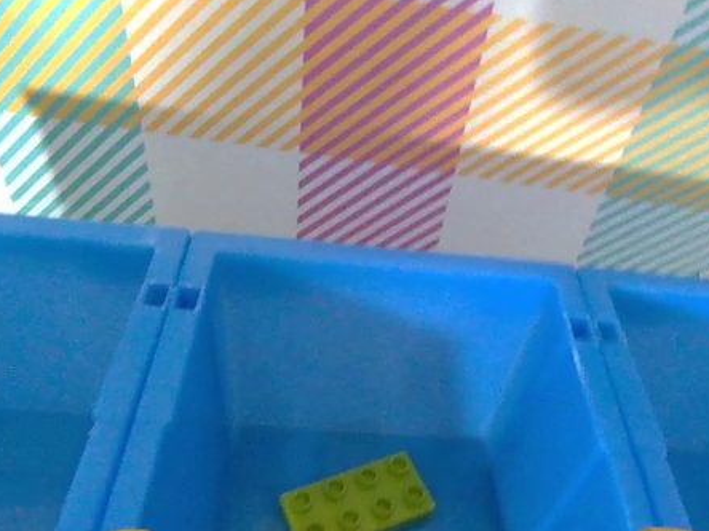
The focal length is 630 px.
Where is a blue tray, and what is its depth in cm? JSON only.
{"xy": [308, 359], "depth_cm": 27.6}
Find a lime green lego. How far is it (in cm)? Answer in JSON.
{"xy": [376, 498], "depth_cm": 27.9}
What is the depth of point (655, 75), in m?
0.305
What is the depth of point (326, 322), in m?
0.260
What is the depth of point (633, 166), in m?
0.341
